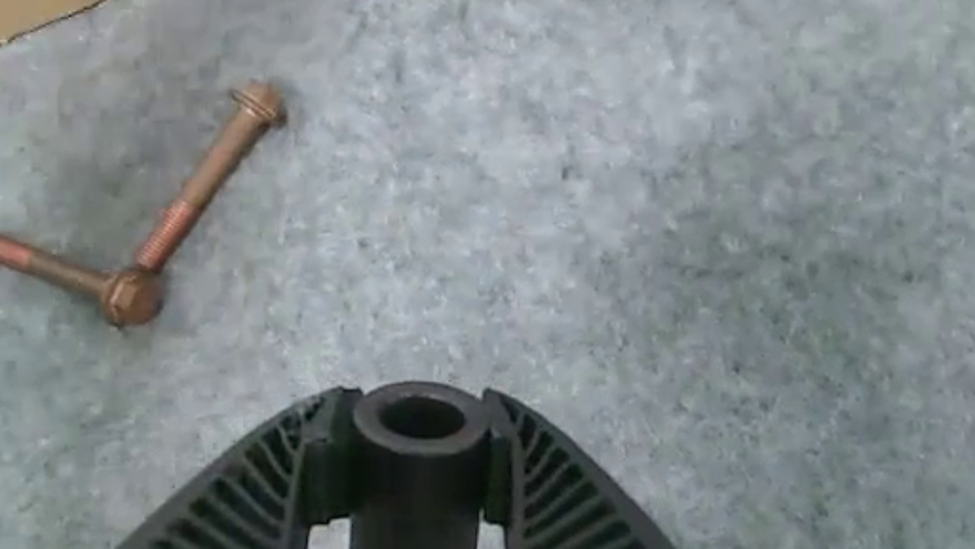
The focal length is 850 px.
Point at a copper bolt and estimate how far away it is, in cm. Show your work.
Position in the image: (261, 113)
Edge pixels: (133, 258), (275, 87)
Apparent size = √((275 - 133)² + (258 - 87)²) = 222 px
True size ≈ 7.5 cm
Depth = focal length × true size / apparent size = 850 × 7.5 / 222 = 28.7 cm
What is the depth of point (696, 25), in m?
0.286
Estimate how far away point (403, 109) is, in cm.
29.6
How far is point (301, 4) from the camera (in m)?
0.315
